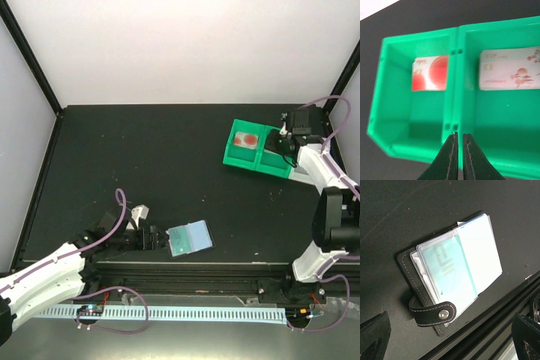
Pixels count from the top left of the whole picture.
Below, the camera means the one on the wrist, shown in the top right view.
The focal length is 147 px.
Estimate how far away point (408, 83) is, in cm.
25.8
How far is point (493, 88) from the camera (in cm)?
21.2
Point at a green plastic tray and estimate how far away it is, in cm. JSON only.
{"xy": [455, 75], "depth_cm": 17.1}
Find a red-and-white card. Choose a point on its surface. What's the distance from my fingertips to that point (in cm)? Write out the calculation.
Where the fingertips would meet: pixel (460, 141), depth ≈ 9.6 cm
Red-and-white card: pixel (431, 73), depth ≈ 24.8 cm
Ahead = object depth - fingertip depth = 24.8 - 9.6 = 15.2 cm
Right of the fingertips ≈ -4.4 cm
Down from the fingertips ≈ -6.2 cm
Straight-line distance = sqrt(ahead^2 + right^2 + down^2) = sqrt(15.2^2 + (-4.4)^2 + (-6.2)^2) = 17.0 cm
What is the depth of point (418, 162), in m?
0.247
